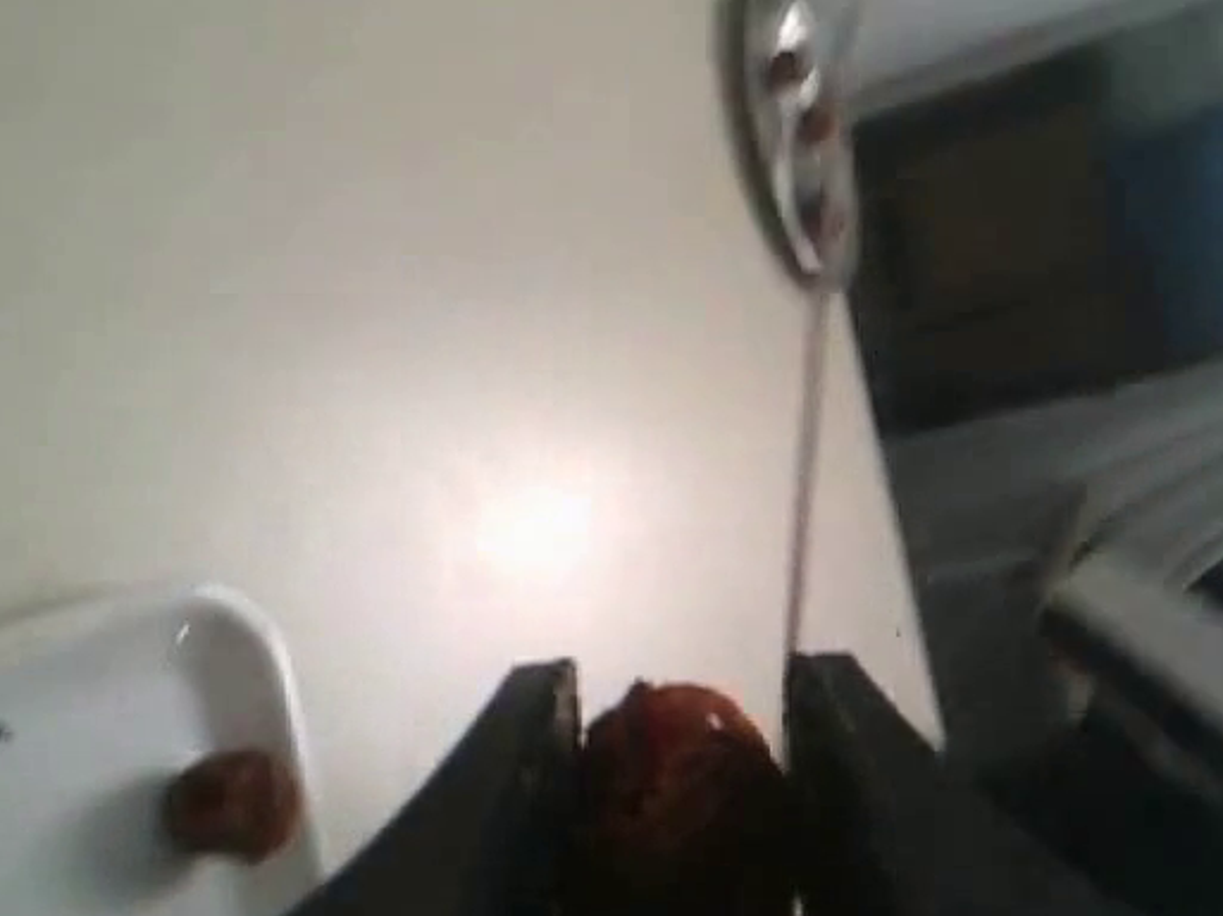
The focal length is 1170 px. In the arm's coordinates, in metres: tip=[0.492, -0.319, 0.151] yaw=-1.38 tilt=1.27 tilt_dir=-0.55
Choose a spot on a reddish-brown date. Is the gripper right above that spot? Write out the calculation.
Reddish-brown date: at (685, 845)
Spot straight below the gripper: left of the picture
Gap right in the picture ≈ -0.011 m (measured parallel to the ground, though from here the point appears right of the landing spot)
Gap up in the picture ≈ -0.011 m
Picture right, in the arm's axes = (cos(yaw), sin(yaw)) = (cos(-1.38), sin(-1.38)) = (0.190, -0.982)
Picture up, in the arm's axes = (-sin(yaw), cos(yaw)) = (0.982, 0.190)
Move = gap right · picture right + gap up · picture up = -0.011 · (0.190, -0.982) + (-0.011) · (0.982, 0.190) = (-0.013, 0.009) m
Target = tip + move = (0.492, -0.319) + (-0.013, 0.009) = (0.479, -0.310) m
Distance to move = √((-0.013)² + 0.009²) = 0.016 m
Lined up (within 0.02 m)? 0.016 < 0.02, so yes
